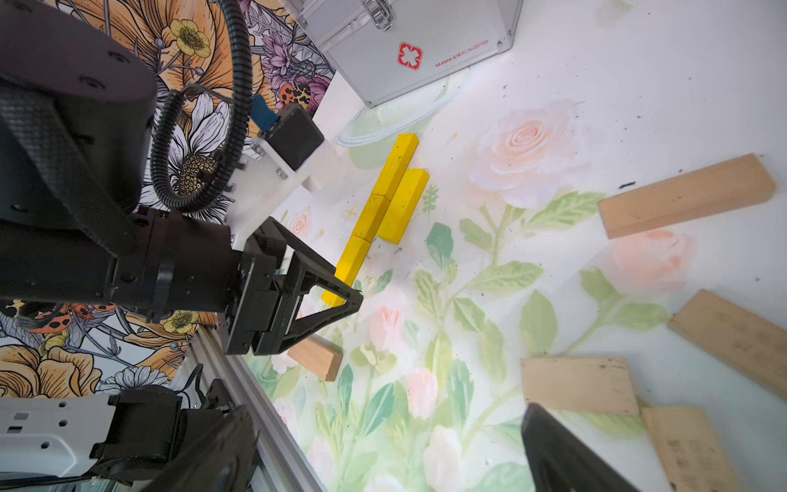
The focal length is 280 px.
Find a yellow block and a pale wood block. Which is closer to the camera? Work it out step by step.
Yellow block: pixel (416, 176), depth ≈ 33.6 cm
Pale wood block: pixel (687, 445), depth ≈ 14.2 cm
Comparison: 14.2 < 33.6
Closer to the camera: pale wood block
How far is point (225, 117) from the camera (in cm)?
59.8
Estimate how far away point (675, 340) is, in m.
0.17
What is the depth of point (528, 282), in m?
0.23
